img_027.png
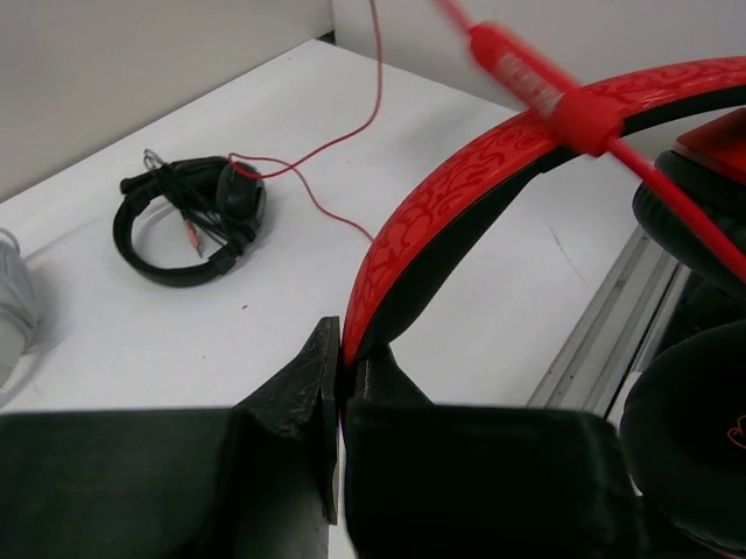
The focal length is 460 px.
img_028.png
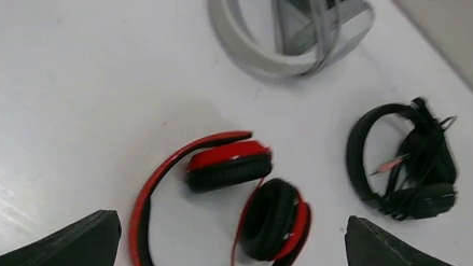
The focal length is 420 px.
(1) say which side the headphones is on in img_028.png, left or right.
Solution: right
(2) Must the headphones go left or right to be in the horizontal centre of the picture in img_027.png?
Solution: right
